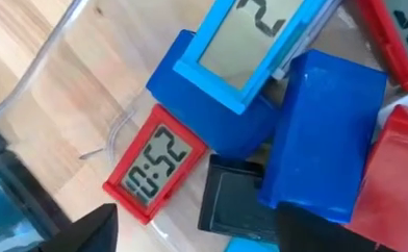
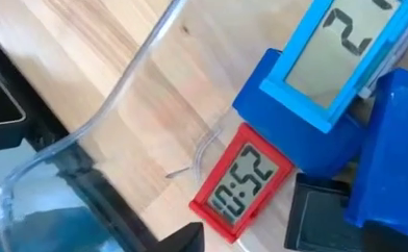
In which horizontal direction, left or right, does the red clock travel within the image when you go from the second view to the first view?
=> left
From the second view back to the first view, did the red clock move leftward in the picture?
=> yes
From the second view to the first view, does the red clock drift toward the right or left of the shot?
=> left
